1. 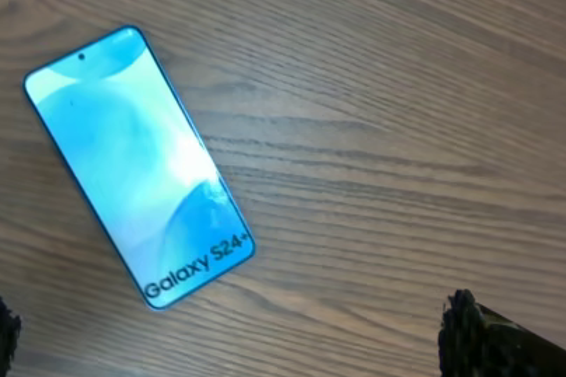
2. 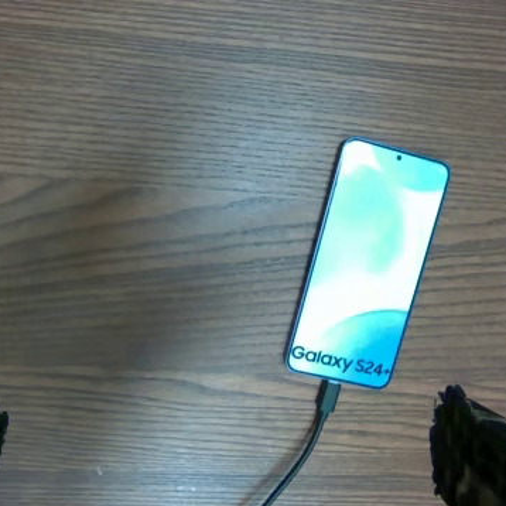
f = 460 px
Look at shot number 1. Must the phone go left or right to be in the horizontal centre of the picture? right
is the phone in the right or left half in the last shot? right
